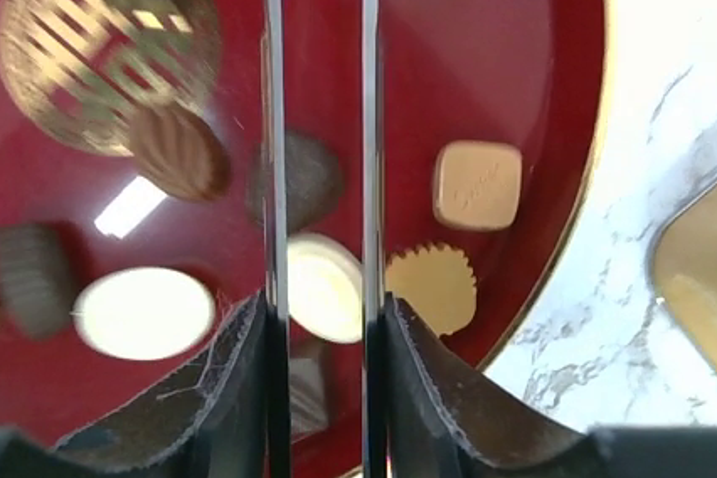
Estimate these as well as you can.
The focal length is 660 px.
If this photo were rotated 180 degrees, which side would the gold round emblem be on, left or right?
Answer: right
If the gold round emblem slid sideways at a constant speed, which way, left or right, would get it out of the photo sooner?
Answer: left
